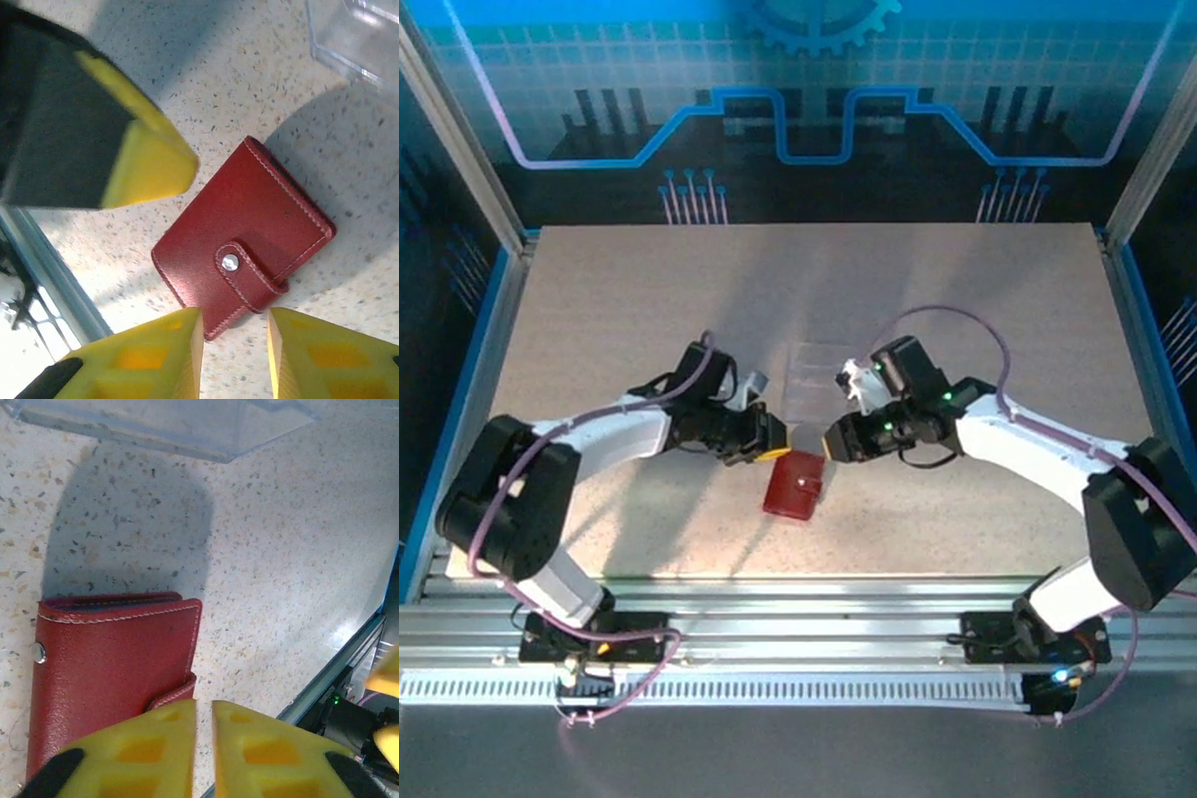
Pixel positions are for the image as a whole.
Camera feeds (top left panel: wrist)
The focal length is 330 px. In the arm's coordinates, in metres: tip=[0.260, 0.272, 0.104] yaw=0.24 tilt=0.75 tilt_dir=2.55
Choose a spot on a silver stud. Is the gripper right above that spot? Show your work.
Silver stud: pixel (229, 262)
Where the gripper would land: (329, 278)
Offset right in the picture ≈ -0.047 m
Offset up in the picture ≈ 0.008 m
Picture right, in the arm's axes = (cos(yaw), sin(yaw)) = (cos(0.24), sin(0.24)) = (0.971, 0.238)
Picture up, in the arm's axes = (-sin(yaw), cos(yaw)) = (-0.238, 0.971)
Move = offset right × picture right + offset up × picture up = -0.047 × (0.971, 0.238) + 0.008 × (-0.238, 0.971) = (-0.048, -0.003) m
Target = tip + move = (0.260, 0.272) + (-0.048, -0.003) = (0.212, 0.269) m
Length of the move = √((-0.048)² + (-0.003)²) = 0.048 m
Lined up (within 0.02 m)? 0.048 ≥ 0.02, so no
